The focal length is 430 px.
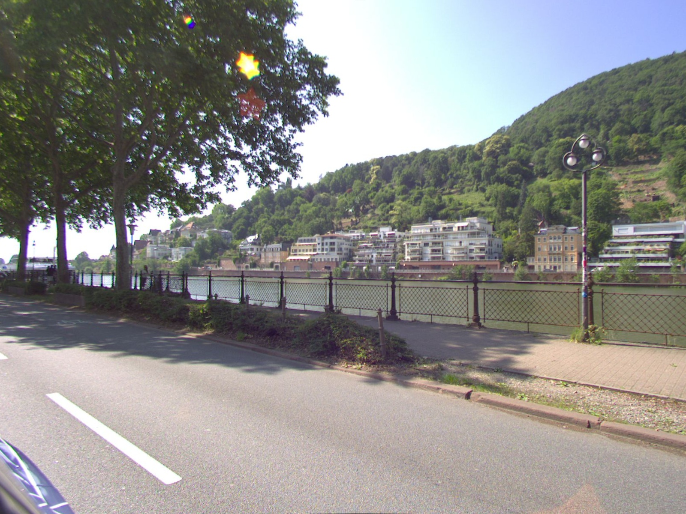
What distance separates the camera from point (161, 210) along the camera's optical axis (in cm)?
3427

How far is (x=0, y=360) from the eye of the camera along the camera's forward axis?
282 inches

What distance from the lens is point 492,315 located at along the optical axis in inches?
383

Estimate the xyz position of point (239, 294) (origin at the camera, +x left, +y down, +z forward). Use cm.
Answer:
(411, 144, 1723)

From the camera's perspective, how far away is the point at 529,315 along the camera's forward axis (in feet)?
29.9

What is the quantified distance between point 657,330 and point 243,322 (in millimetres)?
8068

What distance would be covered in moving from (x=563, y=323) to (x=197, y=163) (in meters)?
22.0

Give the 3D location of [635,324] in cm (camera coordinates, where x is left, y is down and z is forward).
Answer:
(-555, 124, 787)

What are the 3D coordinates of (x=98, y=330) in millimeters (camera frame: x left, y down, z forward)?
(6067, 1792, 10962)

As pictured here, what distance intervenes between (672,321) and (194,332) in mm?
9983

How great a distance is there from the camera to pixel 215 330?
33.4 ft

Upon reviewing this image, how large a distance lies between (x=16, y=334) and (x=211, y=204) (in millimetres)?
21357

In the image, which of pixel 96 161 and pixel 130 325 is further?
pixel 96 161

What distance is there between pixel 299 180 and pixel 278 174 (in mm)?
1161

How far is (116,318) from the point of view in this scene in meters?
14.0

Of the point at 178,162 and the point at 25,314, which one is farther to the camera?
the point at 178,162

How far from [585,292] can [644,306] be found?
3.27 feet

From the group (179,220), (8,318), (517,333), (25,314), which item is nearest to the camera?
(517,333)

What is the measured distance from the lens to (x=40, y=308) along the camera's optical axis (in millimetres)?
17684

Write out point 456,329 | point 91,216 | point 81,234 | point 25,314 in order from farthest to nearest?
point 81,234, point 91,216, point 25,314, point 456,329

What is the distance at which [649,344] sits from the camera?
755 centimetres

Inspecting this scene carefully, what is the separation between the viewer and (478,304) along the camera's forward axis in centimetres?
992
